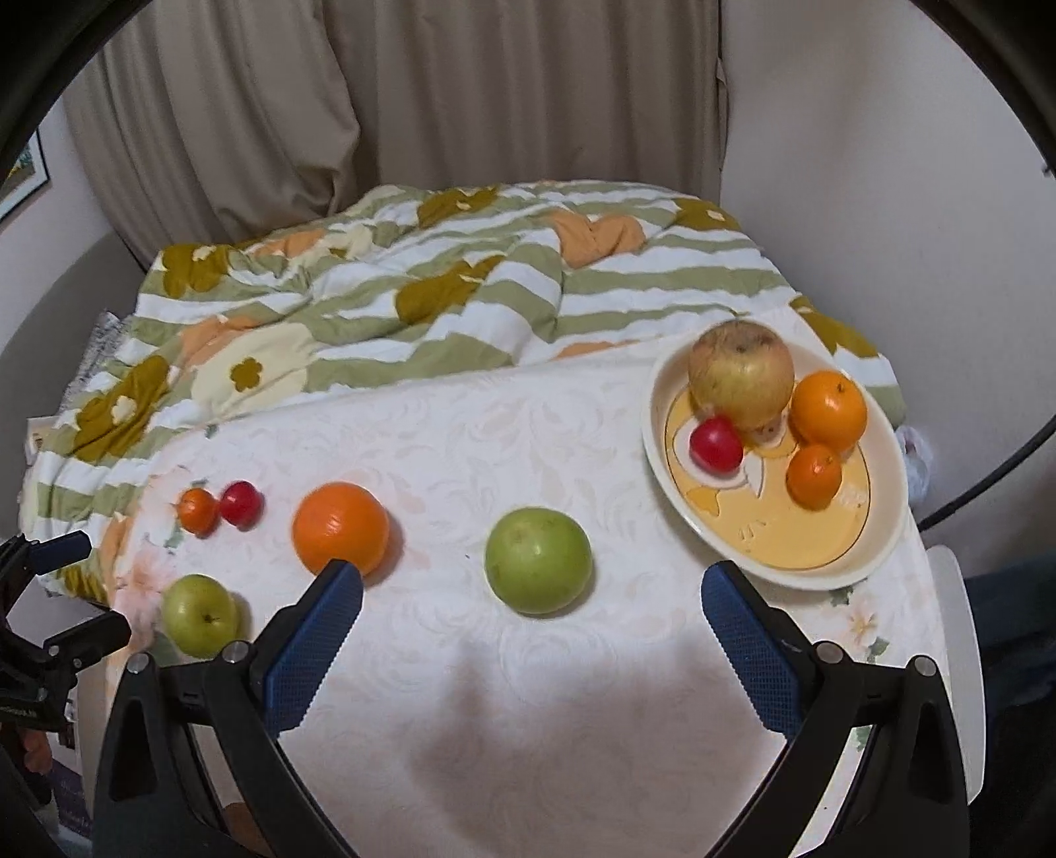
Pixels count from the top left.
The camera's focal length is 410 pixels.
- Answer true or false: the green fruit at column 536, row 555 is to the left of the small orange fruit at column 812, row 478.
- True
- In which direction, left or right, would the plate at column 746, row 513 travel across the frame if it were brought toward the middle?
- Left
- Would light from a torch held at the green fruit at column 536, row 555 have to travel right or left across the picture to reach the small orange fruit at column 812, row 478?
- Right
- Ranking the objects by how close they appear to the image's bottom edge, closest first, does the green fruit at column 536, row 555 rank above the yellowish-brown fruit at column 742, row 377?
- Yes
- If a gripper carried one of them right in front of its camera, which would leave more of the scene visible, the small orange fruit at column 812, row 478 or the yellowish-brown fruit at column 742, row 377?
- The small orange fruit
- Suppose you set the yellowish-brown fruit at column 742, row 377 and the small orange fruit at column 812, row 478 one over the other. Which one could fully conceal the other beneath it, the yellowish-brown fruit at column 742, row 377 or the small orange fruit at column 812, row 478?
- The yellowish-brown fruit
